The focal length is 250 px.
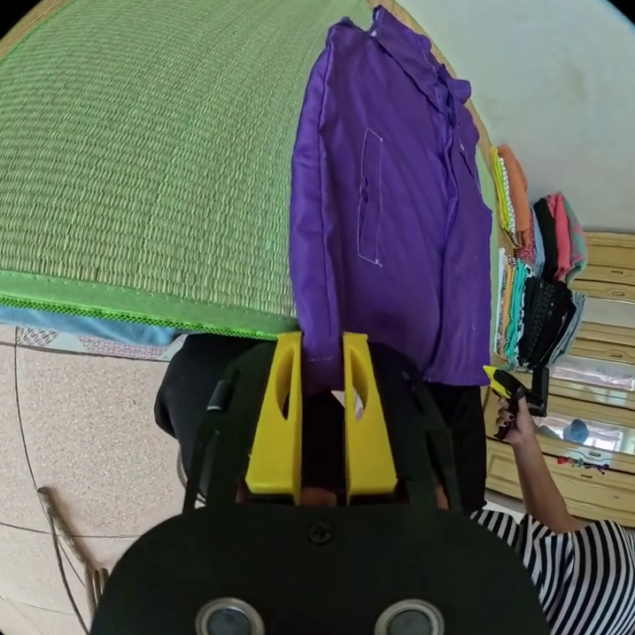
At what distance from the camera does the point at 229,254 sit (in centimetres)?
15.0

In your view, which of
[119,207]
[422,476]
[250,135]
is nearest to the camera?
[422,476]

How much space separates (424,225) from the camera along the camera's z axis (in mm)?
289

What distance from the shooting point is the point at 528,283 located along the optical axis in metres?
0.670

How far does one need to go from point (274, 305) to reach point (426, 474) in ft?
0.449

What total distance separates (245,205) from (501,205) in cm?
104.3

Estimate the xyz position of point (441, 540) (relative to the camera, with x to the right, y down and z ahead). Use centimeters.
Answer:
(2.9, 5.0, 3.7)

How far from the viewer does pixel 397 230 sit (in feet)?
0.810

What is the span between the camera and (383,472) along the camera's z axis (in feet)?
0.195

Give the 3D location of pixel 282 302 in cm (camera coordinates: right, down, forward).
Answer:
(-2.5, -1.1, 17.3)

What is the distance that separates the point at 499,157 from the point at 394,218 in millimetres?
1004

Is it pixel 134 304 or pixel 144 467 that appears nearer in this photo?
pixel 134 304

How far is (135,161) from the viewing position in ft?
0.353

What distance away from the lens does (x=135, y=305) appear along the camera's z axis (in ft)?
0.371

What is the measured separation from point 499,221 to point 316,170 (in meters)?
0.953

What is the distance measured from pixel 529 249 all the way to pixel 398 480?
4.450ft

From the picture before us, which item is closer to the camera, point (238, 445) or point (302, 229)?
point (238, 445)

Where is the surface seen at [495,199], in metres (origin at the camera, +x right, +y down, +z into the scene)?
(0.653, -0.455, 0.732)

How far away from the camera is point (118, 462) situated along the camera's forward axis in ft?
1.498

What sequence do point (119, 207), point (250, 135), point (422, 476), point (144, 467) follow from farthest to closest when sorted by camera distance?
point (144, 467) > point (250, 135) > point (119, 207) > point (422, 476)

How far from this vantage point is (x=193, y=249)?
0.443 ft

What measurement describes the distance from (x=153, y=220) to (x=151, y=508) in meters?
0.848

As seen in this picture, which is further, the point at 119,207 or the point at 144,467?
the point at 144,467
